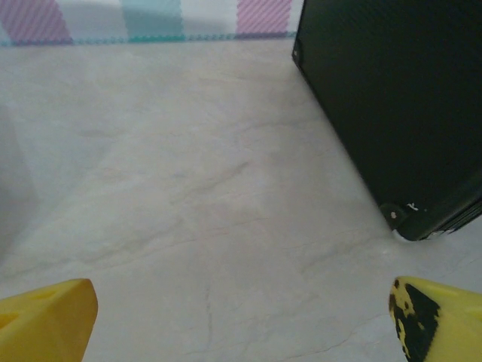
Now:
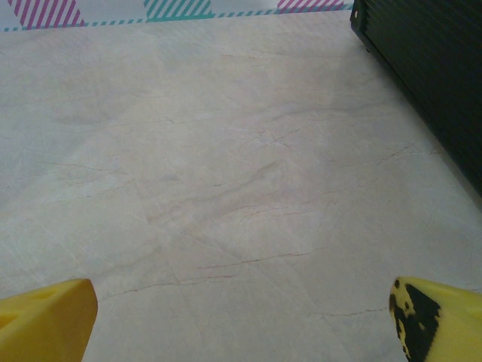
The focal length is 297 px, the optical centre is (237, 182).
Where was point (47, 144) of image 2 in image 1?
[80, 153]
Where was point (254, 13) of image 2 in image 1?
[218, 37]
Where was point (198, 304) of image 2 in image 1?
[211, 249]
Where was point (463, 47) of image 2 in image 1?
[352, 95]
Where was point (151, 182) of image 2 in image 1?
[166, 178]
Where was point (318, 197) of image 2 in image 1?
[275, 184]
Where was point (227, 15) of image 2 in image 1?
[195, 38]
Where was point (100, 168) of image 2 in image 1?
[127, 170]
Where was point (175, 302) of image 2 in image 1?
[197, 249]
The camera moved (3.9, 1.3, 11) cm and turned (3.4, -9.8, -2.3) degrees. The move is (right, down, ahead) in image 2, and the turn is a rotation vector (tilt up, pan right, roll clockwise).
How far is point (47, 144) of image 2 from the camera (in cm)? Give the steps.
Match in image 1: (80, 153)
Lens distortion: small
With the camera's turn undone = (80, 153) rotated by (-3.4, 9.8, 2.3) degrees = (141, 167)
Shift in x = 141 - 47 = 94 px
Pixels from centre = 141 - 237 = -96 px
Depth = (focal length × move right - pixels from centre × move ahead) / shift = (297 × 3.9 - (-96) × 11) / 94 = (1158.3 - (-1056)) / 94 = 2214.3 / 94 = 23.6 cm
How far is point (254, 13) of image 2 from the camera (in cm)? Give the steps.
Match in image 1: (218, 37)
Lens distortion: small
With the camera's turn undone = (218, 37) rotated by (-3.4, 9.8, 2.3) degrees = (274, 58)
Shift in y = 58 - 13 = 45 px
Pixels from centre = 58 - 182 = -124 px
Depth = (focal length × move down - pixels from centre × move ahead) / shift = (297 × 1.3 - (-124) × 11) / 45 = (386.1 - (-1364)) / 45 = 1750.1 / 45 = 38.9 cm
